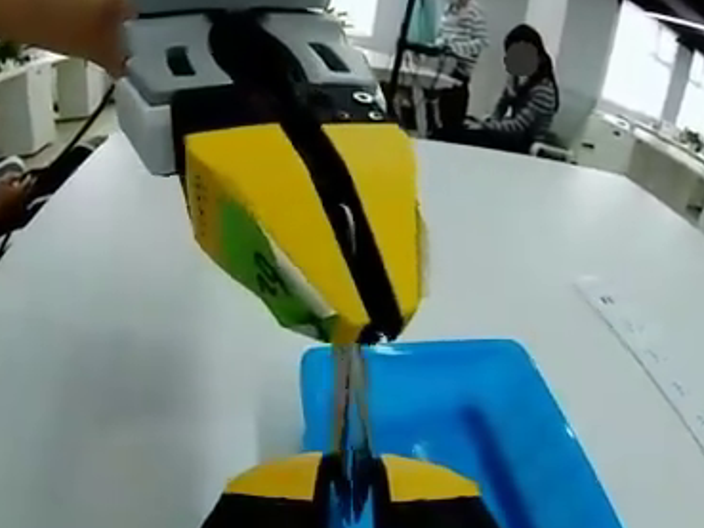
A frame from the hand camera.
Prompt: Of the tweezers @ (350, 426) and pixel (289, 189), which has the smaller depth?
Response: Pixel (289, 189)

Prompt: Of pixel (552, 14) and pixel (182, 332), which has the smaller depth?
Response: Pixel (182, 332)

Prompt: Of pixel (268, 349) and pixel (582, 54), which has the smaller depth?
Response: Pixel (268, 349)

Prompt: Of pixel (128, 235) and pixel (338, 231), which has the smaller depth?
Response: Pixel (338, 231)

